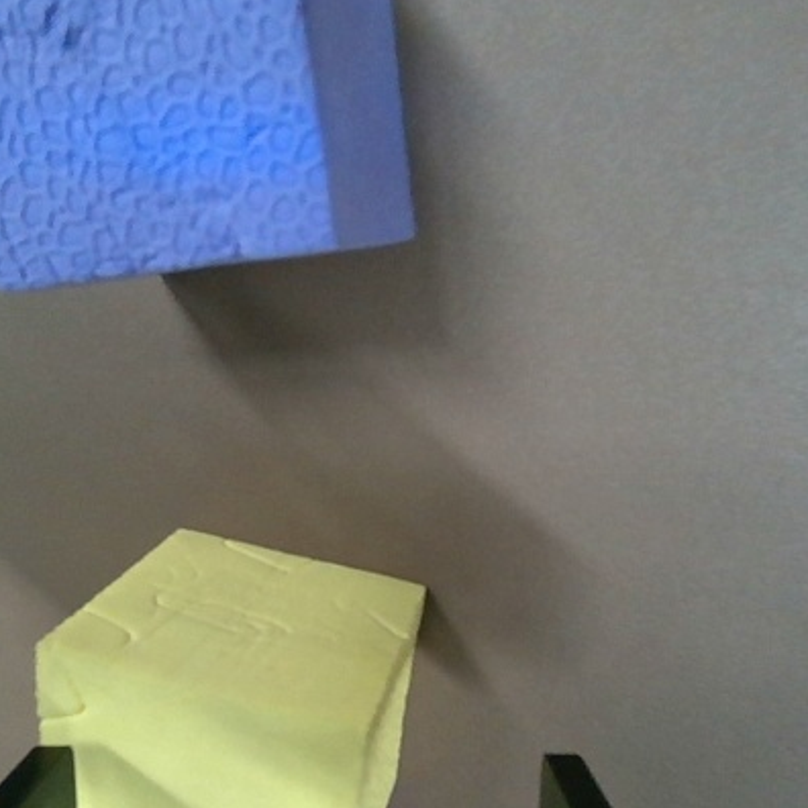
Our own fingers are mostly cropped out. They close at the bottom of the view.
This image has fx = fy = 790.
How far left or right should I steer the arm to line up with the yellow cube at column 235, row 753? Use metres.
0.011 to the left
